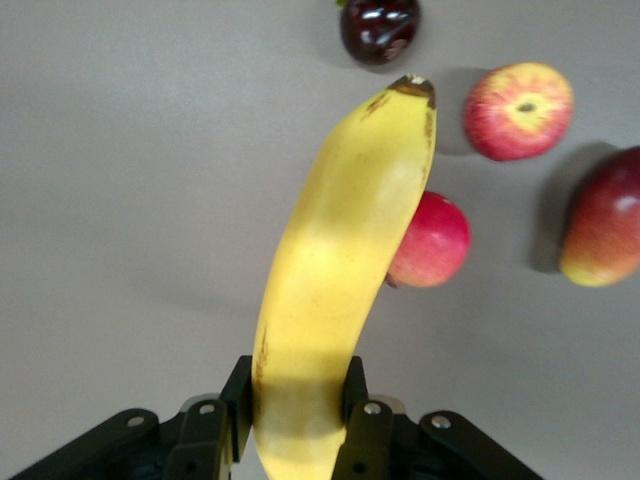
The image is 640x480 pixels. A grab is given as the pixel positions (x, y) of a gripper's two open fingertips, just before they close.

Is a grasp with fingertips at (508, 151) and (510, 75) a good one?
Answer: No

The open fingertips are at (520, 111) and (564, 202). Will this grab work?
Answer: No

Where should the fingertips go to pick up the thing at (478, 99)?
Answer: [[508, 52], [509, 171]]

